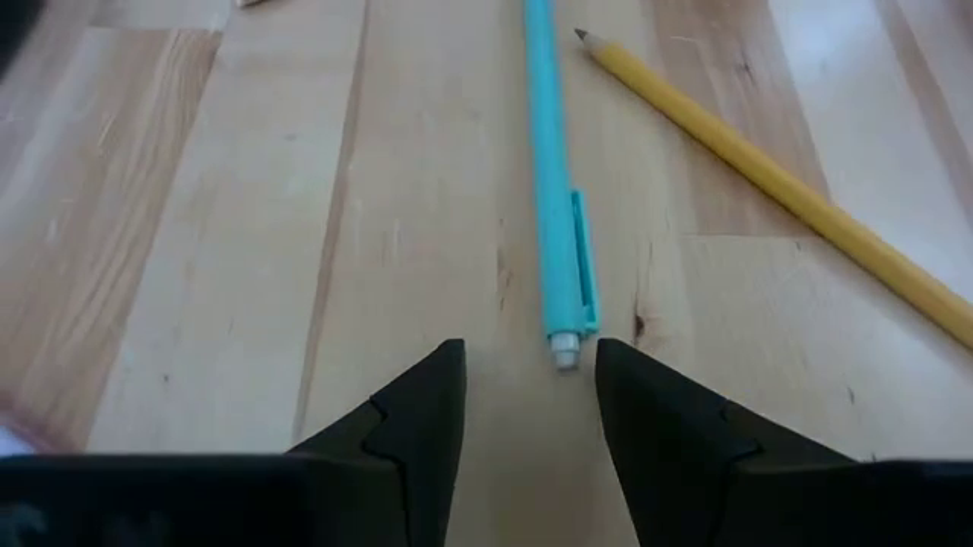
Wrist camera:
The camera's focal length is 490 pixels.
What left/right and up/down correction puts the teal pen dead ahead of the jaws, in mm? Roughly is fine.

right: 8 millimeters, up: 14 millimeters

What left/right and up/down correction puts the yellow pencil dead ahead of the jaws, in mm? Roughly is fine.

right: 79 millimeters, up: 25 millimeters

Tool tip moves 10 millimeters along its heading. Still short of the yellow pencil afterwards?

yes

